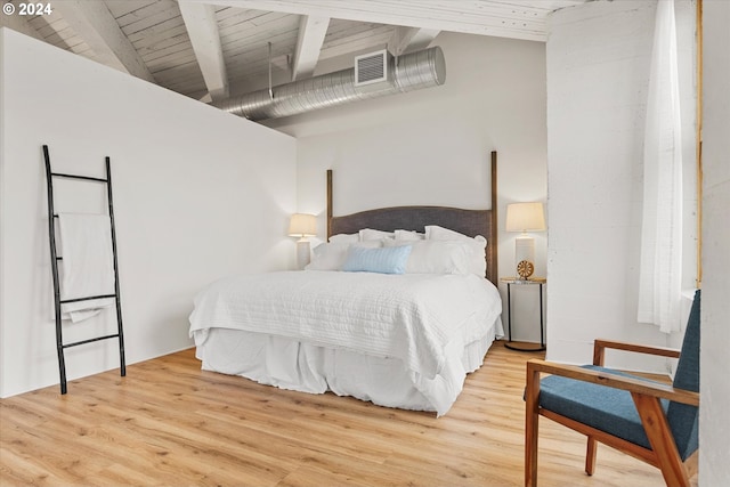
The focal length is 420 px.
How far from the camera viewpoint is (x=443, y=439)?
209cm

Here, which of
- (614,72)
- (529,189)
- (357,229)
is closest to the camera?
(614,72)

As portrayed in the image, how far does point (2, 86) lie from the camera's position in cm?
282

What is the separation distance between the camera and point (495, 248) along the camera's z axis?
170 inches

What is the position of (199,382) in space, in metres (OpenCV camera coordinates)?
(-1.18, 0.99, 3.00)

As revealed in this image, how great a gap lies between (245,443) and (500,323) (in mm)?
2811

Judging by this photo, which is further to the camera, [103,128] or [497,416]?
[103,128]

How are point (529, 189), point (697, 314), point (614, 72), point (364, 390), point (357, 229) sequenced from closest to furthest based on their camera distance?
point (697, 314)
point (364, 390)
point (614, 72)
point (529, 189)
point (357, 229)

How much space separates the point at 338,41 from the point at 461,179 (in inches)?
85.9

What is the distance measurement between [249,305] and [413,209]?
2351 mm

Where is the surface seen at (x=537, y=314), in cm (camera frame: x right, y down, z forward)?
(170, 70, 414)

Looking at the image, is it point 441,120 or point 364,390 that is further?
point 441,120

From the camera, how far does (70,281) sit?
3.06 m

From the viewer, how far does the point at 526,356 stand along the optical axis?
361 cm

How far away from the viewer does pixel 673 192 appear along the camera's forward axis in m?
2.63

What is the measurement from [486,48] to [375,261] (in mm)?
2575

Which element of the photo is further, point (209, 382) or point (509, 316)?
point (509, 316)

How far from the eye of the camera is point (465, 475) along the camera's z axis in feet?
5.82

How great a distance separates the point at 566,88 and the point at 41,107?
12.8 ft

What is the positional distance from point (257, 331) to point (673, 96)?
3.13m

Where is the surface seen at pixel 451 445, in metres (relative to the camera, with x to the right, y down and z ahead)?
(0.42, 0.97, 2.03)

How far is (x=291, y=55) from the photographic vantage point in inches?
203

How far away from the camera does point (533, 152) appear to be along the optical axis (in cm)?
417
